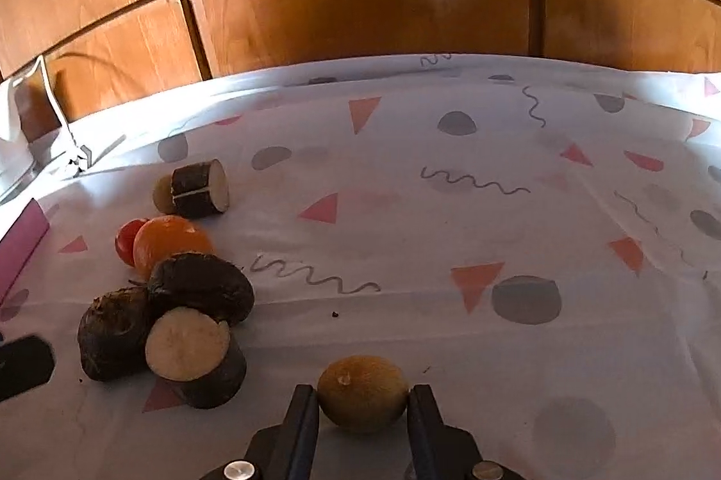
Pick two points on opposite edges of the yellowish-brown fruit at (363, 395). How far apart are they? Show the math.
True size ≈ 2.4 cm
Opposite edges: (363, 355), (363, 434)
Size in pixels = 434 - 355 = 79 px
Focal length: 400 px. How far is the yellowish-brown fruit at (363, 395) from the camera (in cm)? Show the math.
Depth = focal length * true size / size in pixels = 400 * 2.4 / 79 = 12.2 cm
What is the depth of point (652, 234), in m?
0.176
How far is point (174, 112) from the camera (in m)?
0.390
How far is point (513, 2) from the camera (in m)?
0.319
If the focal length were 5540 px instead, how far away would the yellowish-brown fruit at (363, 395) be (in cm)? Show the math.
Depth = focal length * true size / size in pixels = 5540 * 2.4 / 79 = 168.3 cm
